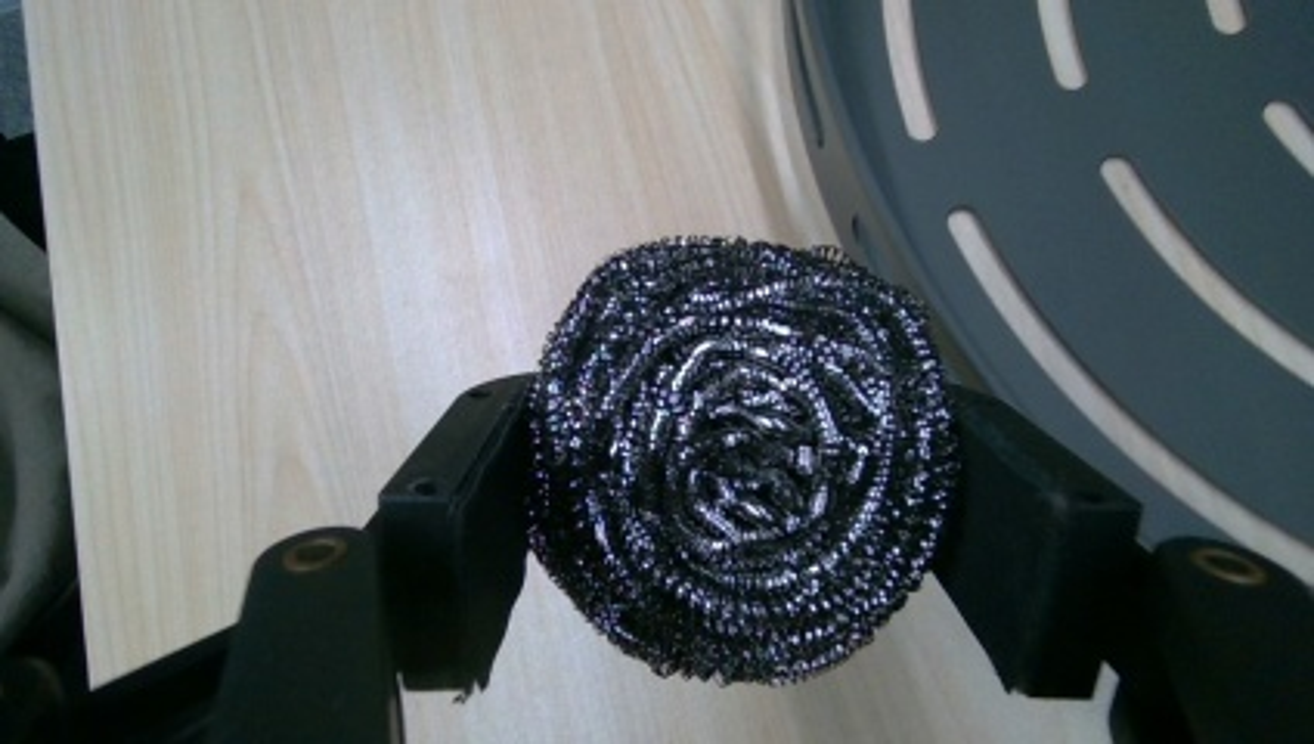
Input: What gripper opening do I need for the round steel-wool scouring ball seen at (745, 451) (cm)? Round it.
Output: 4 cm
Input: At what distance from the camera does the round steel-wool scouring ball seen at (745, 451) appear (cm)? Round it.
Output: 6 cm
